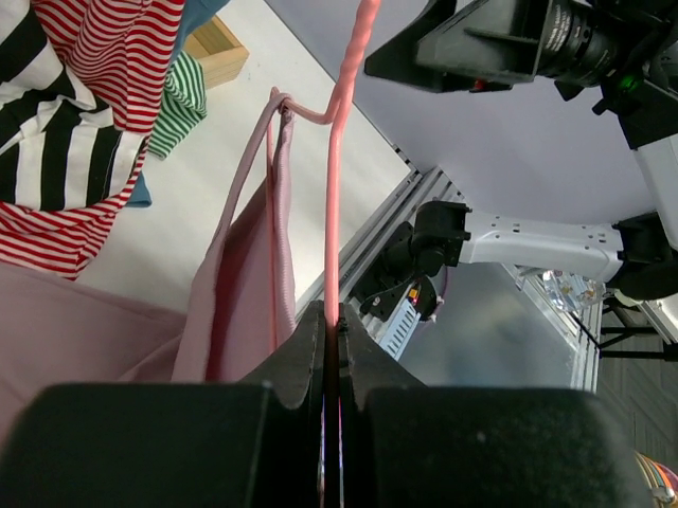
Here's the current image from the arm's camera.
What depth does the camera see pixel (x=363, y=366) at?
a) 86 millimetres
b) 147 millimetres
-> a) 86 millimetres
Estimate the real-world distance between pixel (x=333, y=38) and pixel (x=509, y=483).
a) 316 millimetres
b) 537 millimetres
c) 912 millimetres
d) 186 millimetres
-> c) 912 millimetres
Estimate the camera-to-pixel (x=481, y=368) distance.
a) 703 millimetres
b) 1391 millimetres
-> a) 703 millimetres
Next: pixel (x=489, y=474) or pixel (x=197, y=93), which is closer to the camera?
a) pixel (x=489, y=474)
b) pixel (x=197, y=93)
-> a) pixel (x=489, y=474)
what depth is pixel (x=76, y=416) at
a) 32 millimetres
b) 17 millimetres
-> a) 32 millimetres
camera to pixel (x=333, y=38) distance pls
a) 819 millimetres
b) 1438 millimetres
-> a) 819 millimetres
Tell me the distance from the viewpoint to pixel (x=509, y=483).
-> 29 millimetres
